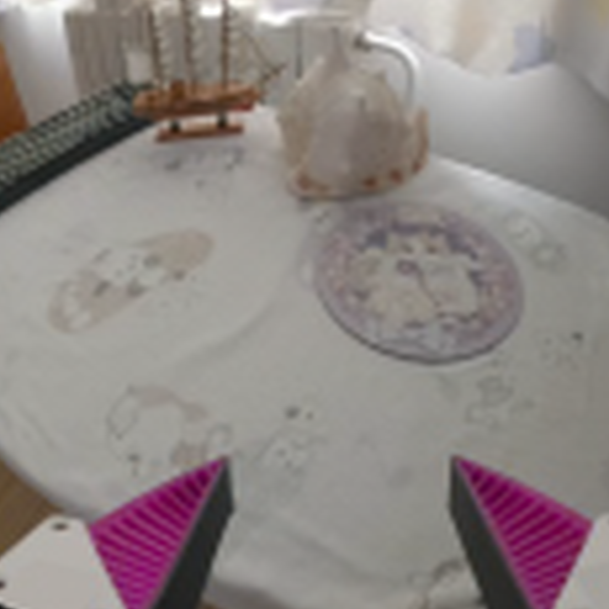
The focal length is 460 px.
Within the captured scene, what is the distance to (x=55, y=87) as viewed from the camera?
1304mm

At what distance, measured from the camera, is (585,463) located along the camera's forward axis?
1.117 ft

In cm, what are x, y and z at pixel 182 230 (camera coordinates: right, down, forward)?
(-14.2, -8.4, 51.9)

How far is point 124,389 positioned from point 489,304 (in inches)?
14.50

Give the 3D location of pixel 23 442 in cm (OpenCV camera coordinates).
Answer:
(-25.8, 12.6, 35.0)

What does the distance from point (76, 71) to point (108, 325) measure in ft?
3.29

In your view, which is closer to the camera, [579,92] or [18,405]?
[18,405]

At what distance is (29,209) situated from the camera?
54.9cm

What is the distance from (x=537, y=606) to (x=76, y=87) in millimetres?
1415

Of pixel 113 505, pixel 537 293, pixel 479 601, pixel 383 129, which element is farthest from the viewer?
pixel 383 129

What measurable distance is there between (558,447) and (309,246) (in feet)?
1.07

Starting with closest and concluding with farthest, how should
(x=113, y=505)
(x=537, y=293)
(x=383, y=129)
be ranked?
1. (x=113, y=505)
2. (x=537, y=293)
3. (x=383, y=129)

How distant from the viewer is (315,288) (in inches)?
18.38

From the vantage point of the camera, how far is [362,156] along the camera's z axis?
20.43 inches

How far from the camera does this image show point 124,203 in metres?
0.55

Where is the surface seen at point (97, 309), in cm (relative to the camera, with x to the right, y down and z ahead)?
(-21.4, 0.7, 44.5)

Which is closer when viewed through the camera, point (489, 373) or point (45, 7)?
point (489, 373)

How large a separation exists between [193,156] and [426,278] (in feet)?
1.20

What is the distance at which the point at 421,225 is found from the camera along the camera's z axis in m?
0.53

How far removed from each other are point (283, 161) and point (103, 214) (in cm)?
24.9

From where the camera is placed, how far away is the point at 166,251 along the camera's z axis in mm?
498

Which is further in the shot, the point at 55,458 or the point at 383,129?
the point at 383,129

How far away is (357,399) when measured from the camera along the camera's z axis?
1.277ft
